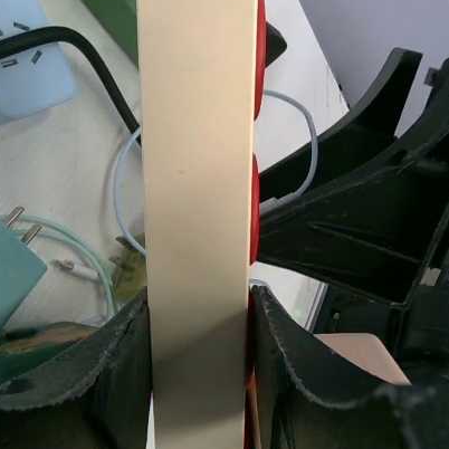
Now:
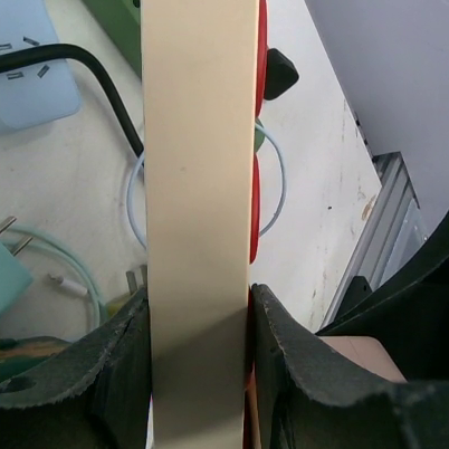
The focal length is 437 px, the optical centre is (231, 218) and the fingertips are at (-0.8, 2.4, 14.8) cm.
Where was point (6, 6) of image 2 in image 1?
out of view
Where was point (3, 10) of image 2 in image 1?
out of view
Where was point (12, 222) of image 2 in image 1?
[21, 213]
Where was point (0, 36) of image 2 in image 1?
out of view
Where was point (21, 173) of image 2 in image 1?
[22, 162]
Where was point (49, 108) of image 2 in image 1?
[46, 95]
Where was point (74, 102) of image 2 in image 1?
[69, 86]
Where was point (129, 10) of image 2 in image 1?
out of view
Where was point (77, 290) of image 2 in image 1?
[88, 275]
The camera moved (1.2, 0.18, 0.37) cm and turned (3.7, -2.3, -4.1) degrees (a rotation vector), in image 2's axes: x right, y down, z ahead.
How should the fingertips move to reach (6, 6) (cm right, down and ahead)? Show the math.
Same point in image 1: out of view, so can't triangulate
Depth by eye ≈ 19.5 cm
Right of the camera ≈ -10.2 cm
Down from the camera ≈ -9.6 cm
From the fingertips = (right, down, depth) − fingertips = (-10.2, -9.6, 19.5) − (-0.8, 2.4, 14.8) = (-9.4, -12.0, 4.7) cm
Between the fingers? no
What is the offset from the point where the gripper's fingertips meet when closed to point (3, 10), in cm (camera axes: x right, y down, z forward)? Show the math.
Same point in image 1: out of view, so can't triangulate
Depth by eye ≈ 19.4 cm
Right of the camera ≈ -10.3 cm
Down from the camera ≈ -9.3 cm
From the fingertips = (right, down, depth) − fingertips = (-10.3, -9.3, 19.4) − (-0.8, 2.4, 14.8) = (-9.5, -11.7, 4.6) cm
Between the fingers? no
